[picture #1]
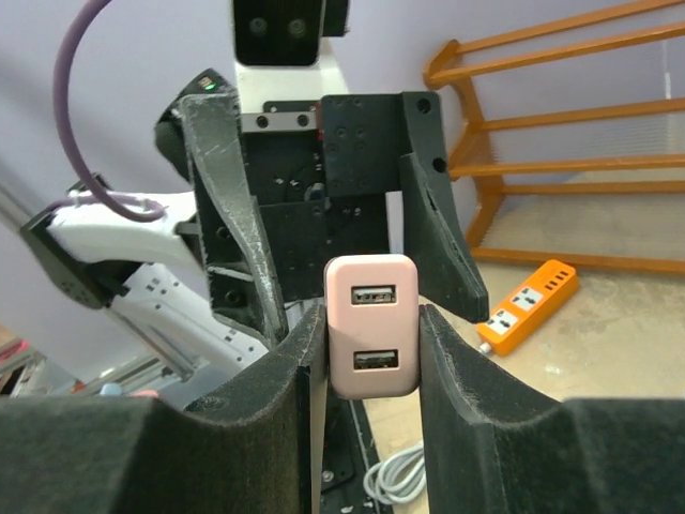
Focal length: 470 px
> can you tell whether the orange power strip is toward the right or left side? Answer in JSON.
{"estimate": "right"}
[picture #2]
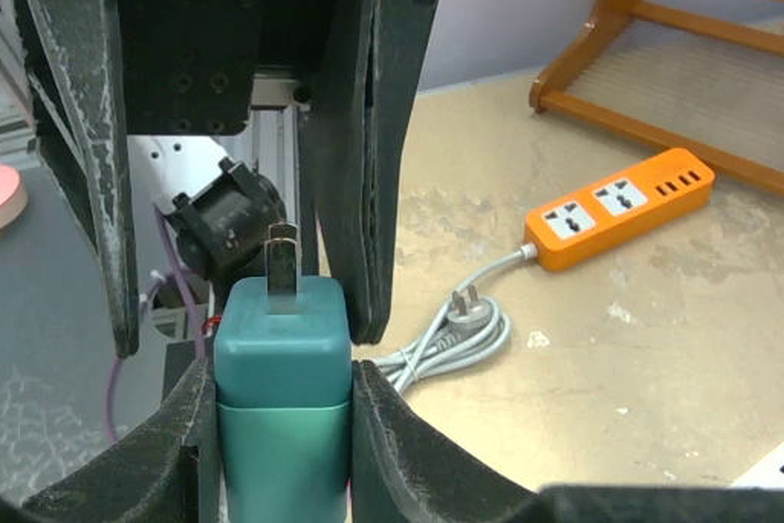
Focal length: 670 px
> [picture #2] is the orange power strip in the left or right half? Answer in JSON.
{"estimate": "right"}
